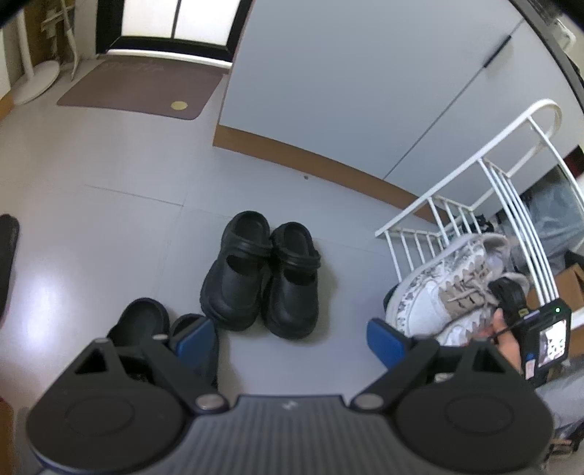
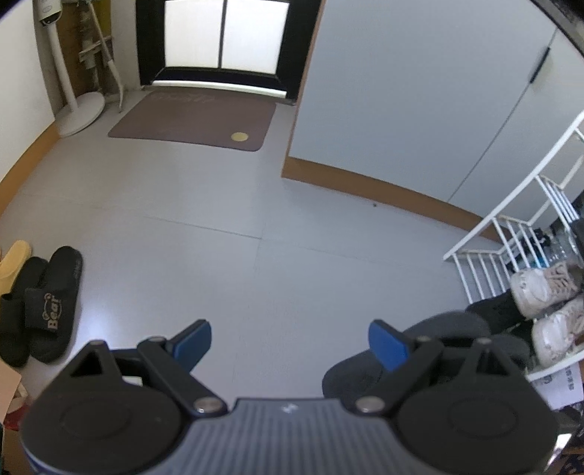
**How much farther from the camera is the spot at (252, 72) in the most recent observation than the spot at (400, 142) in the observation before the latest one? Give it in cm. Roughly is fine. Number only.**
37

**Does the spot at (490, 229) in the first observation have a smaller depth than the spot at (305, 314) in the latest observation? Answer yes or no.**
No.

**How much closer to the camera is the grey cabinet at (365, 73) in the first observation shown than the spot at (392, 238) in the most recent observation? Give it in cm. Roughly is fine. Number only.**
26

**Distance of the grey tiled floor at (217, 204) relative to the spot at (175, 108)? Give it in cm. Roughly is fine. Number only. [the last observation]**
55

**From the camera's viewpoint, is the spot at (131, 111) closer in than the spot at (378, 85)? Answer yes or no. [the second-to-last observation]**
No.

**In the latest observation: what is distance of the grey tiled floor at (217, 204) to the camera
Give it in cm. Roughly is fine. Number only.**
68

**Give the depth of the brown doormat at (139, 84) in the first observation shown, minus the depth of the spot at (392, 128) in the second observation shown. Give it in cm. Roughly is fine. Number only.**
13

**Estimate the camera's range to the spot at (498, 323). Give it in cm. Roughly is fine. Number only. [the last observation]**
49

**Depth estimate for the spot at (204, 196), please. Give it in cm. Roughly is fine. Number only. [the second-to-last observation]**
61

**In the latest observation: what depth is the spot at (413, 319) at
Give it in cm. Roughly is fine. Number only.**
59

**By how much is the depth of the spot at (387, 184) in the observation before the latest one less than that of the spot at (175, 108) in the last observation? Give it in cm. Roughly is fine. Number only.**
16

